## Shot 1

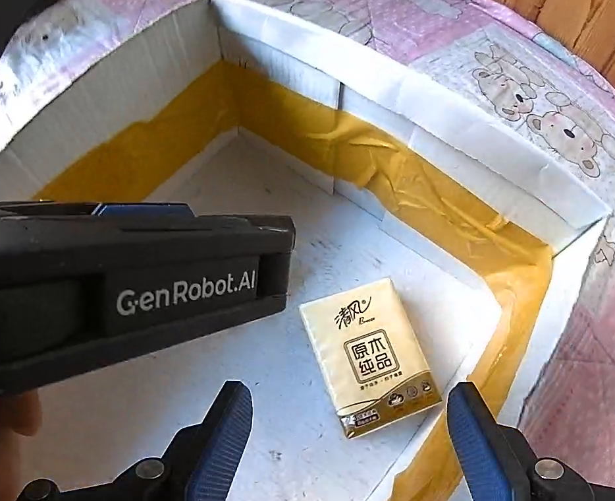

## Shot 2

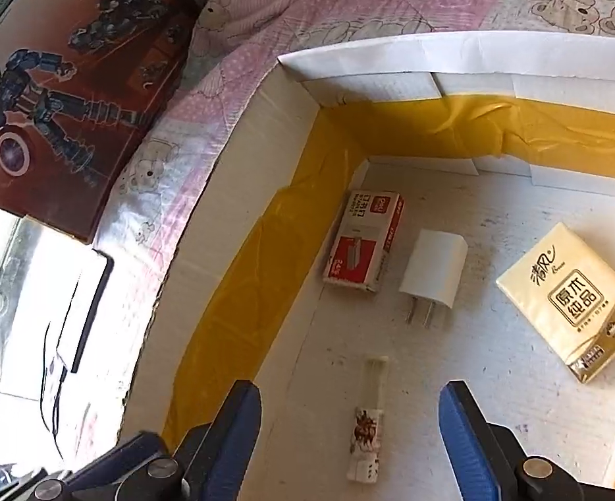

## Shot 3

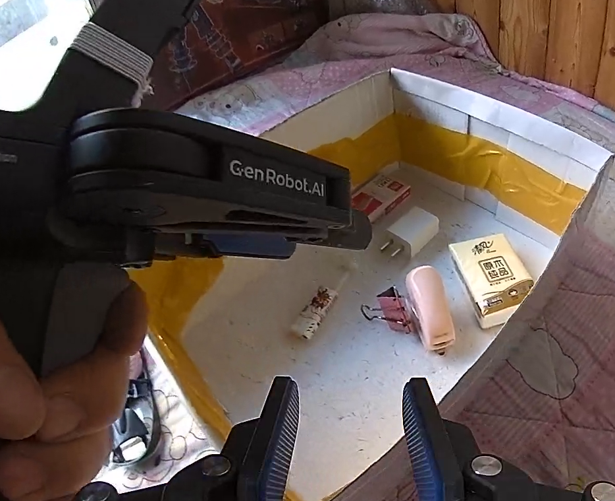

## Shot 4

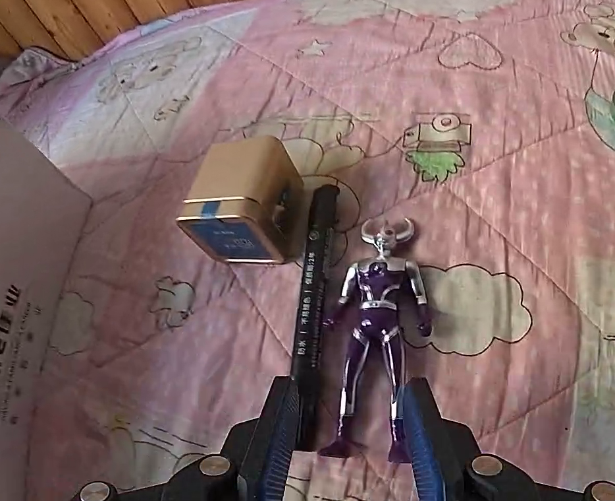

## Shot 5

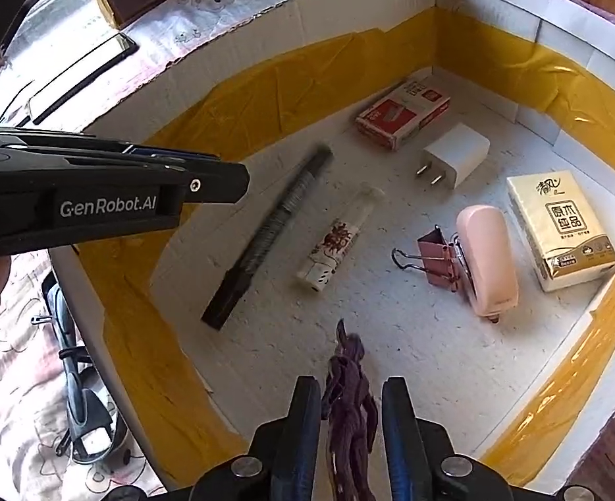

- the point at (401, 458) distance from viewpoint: 7.9 cm
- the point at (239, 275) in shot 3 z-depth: 36.6 cm
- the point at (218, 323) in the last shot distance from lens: 24.4 cm
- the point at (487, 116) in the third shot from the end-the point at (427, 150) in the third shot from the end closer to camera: the point at (487, 116) in the third shot from the end
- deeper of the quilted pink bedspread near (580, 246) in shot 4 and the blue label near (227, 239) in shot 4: the blue label
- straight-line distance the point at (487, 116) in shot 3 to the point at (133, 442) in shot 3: 38.7 cm
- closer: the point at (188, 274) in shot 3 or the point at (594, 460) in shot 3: the point at (594, 460) in shot 3
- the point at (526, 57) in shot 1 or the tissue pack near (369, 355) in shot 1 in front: the tissue pack near (369, 355) in shot 1
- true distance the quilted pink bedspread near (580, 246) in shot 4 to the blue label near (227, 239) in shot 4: 17.9 cm
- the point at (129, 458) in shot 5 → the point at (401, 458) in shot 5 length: 19.6 cm
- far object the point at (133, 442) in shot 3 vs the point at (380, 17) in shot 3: the point at (380, 17) in shot 3
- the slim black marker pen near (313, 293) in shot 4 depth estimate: 19.3 cm
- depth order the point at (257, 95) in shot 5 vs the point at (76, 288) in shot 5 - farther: the point at (257, 95) in shot 5
